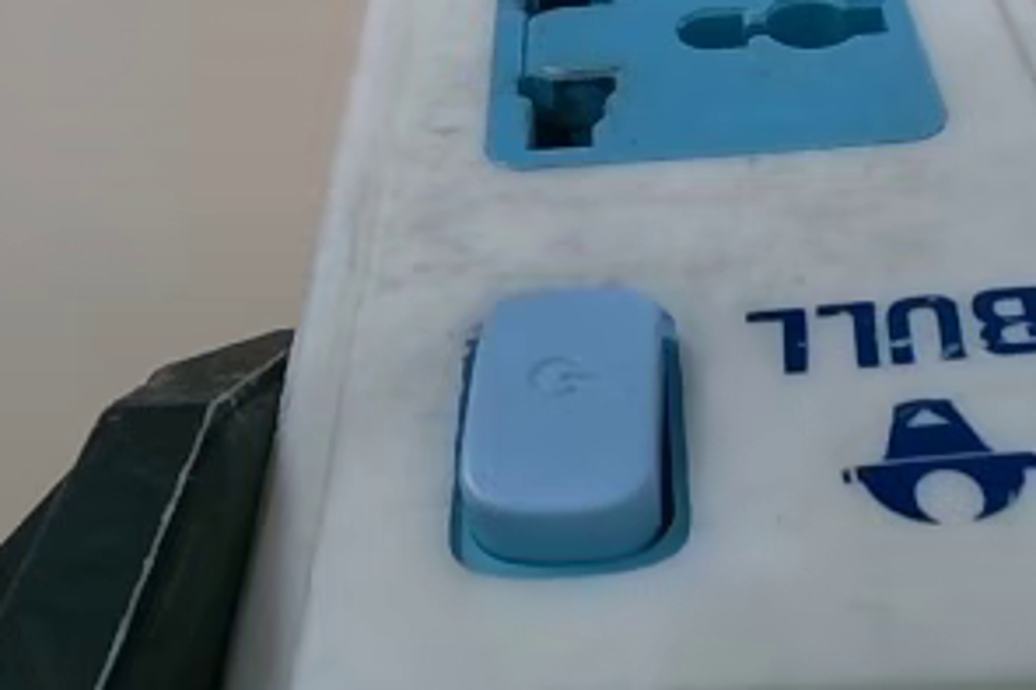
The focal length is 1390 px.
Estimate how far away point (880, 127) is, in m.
0.096
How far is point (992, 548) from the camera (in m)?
0.069
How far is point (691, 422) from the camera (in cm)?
7.6
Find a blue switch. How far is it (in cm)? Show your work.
Location: (572, 436)
Edges: (463, 430), (677, 430)
Span in pixels = 677 − 463 = 214 px
Actual span ≈ 1.1 cm
Depth = focal length × actual span ÷ span in pixels = 1390 × 1.1 ÷ 214 = 7.1 cm
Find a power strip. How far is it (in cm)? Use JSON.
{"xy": [782, 569], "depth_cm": 6.9}
